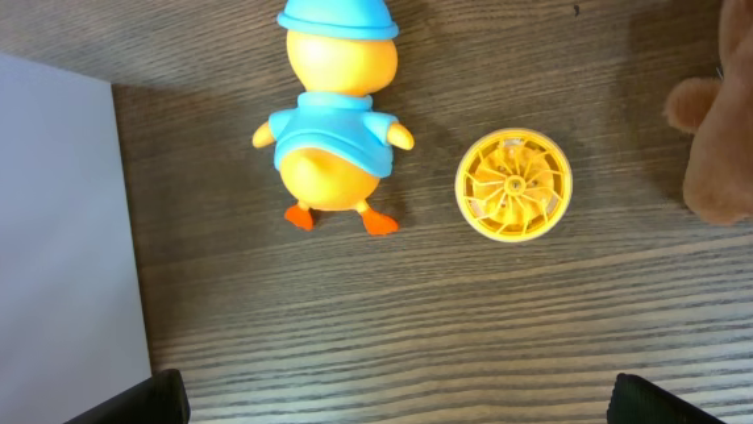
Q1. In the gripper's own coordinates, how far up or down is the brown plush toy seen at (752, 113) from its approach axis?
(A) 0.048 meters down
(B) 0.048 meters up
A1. B

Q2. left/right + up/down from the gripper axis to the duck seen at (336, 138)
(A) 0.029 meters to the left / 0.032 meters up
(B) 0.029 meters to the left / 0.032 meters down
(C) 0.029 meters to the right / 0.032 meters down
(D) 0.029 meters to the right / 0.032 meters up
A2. A

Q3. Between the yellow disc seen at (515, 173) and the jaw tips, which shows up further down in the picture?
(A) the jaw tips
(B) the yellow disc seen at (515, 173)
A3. A

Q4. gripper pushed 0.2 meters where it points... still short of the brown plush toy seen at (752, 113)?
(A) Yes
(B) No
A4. B

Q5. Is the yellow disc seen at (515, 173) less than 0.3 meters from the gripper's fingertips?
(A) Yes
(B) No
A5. A

